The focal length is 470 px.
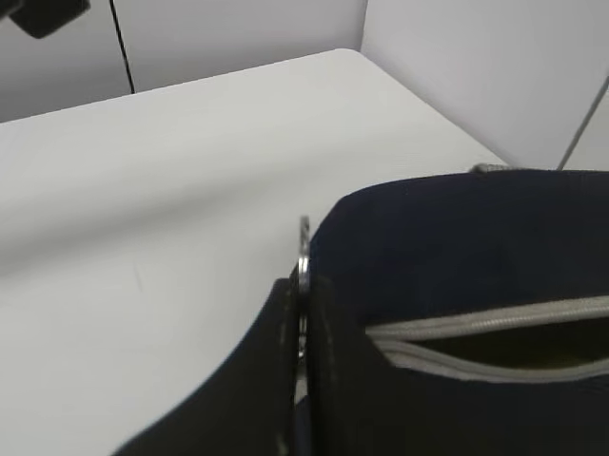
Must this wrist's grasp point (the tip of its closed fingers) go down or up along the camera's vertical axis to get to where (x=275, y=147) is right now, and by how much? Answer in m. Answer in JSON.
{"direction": "up", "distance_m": 0.102}

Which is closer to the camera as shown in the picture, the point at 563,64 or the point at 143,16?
the point at 563,64

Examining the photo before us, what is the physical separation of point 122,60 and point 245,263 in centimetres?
39.5

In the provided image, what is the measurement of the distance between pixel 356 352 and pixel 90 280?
0.40 meters

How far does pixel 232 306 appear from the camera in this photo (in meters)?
0.40

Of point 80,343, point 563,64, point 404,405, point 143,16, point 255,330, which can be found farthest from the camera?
point 143,16

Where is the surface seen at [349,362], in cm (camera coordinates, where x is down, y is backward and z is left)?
(2.6, -7.9, -0.7)

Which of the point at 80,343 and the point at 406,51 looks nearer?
the point at 80,343

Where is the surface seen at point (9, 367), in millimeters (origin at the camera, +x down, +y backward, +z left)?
(120, -360, 228)

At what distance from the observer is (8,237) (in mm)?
457

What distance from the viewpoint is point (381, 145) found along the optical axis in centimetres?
57.7

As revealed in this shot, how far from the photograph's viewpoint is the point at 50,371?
358 mm

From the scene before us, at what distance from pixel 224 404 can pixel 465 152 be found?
55.1 cm

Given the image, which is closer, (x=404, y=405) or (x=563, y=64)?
(x=404, y=405)

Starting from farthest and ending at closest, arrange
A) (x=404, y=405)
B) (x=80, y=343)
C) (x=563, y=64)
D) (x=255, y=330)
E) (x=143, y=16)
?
(x=143, y=16)
(x=563, y=64)
(x=80, y=343)
(x=255, y=330)
(x=404, y=405)

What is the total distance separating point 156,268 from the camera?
43.2cm

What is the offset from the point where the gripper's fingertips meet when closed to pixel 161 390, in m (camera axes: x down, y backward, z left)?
(0.109, -0.227, 0.106)

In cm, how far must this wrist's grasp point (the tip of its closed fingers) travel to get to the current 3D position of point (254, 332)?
3.3

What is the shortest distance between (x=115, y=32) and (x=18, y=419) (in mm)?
490

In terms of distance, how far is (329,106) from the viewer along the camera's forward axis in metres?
0.64

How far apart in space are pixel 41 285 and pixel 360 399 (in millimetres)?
426

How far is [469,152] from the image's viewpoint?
0.57 m

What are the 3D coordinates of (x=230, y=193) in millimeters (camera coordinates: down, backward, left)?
(-19, -509, 83)

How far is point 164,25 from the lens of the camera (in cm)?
64.7

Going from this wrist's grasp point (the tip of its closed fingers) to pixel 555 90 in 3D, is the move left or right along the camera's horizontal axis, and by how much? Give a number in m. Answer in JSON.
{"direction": "right", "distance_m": 0.253}

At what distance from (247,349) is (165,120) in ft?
1.89

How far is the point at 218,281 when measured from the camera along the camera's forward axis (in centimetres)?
42.1
